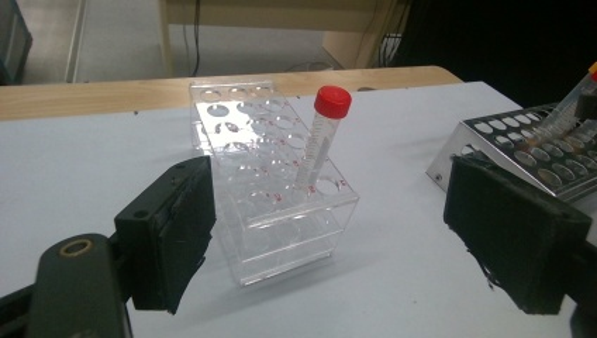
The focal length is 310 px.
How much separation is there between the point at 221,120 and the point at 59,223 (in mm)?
141

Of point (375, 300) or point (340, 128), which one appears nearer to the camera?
point (375, 300)

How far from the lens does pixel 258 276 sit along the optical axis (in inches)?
8.61

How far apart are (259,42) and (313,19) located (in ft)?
2.41

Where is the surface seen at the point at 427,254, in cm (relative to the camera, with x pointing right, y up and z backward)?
(11.5, -7.6, -26.7)

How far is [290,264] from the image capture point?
0.23 metres

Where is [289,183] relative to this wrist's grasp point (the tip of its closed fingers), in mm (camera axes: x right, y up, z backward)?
(-16, -4, -88)

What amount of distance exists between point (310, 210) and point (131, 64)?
6.034ft

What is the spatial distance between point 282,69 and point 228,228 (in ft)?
6.07

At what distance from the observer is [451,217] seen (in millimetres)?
99

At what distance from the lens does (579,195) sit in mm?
311

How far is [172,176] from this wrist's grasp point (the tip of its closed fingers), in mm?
54

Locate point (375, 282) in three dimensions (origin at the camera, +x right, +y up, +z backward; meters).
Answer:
(0.061, -0.089, -0.238)

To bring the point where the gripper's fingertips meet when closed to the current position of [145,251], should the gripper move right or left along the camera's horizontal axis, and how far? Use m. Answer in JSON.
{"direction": "left", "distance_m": 0.043}

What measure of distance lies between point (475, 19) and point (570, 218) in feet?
4.54

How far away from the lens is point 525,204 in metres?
0.07

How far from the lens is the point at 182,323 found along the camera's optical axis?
19.2 centimetres

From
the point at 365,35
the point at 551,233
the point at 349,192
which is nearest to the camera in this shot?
the point at 551,233

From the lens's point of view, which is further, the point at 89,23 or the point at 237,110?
the point at 89,23

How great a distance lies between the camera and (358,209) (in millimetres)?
289

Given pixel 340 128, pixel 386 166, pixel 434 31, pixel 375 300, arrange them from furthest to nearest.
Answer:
pixel 434 31 → pixel 340 128 → pixel 386 166 → pixel 375 300

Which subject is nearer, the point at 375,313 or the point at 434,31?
the point at 375,313

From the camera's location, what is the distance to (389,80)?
55.4 centimetres

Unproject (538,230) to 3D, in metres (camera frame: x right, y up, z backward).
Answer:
(0.055, -0.014, -0.068)

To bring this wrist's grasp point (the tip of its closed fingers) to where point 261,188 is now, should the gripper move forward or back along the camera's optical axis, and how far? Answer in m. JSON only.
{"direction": "forward", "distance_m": 0.082}

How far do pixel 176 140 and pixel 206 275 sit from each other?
0.503 ft

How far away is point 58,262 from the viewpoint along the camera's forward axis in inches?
2.21
